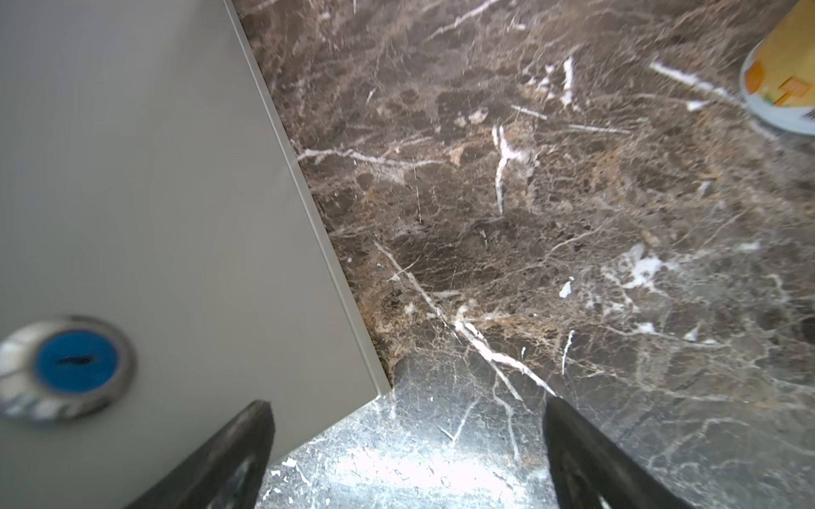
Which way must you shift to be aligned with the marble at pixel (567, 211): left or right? I'd say right.
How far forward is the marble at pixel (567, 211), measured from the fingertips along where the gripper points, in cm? 13.4 cm ahead.
